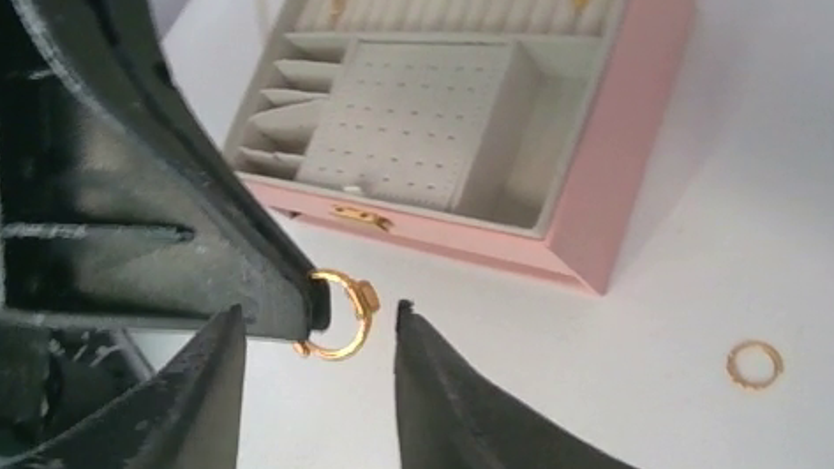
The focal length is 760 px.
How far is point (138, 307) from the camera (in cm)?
18.9
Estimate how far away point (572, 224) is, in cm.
35.0
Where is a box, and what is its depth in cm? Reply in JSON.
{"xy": [462, 85], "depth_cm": 39.1}
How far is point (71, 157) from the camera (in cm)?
18.9
